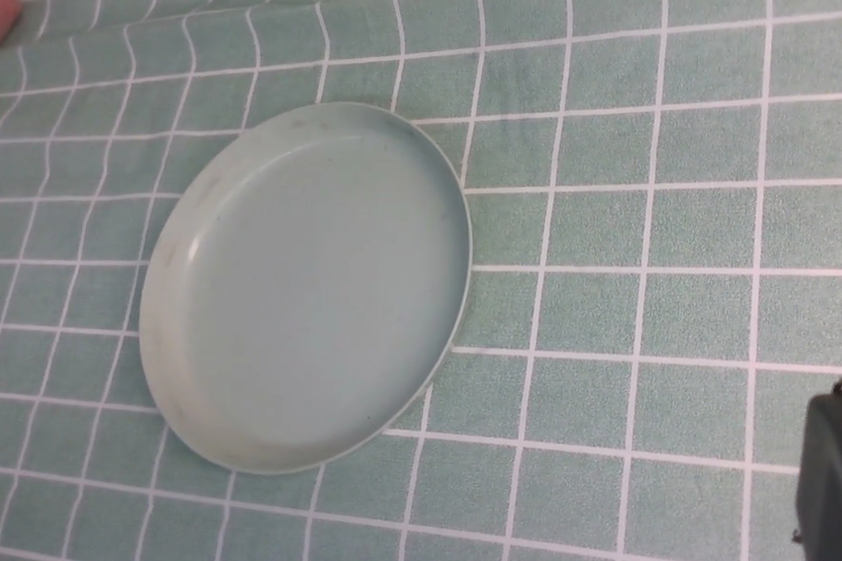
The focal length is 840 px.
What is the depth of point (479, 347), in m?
0.396
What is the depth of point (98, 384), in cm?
47.5
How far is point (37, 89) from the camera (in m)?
0.585
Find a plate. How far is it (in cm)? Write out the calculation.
Position in the image: (308, 284)
Edges: (218, 463), (393, 114)
Apparent span = sqrt((393 - 218)^2 + (463 - 114)^2) = 390 px
Actual span: about 19.8 cm
Depth = focal length * actual span / apparent span = 840 * 19.8 / 390 = 42.6 cm
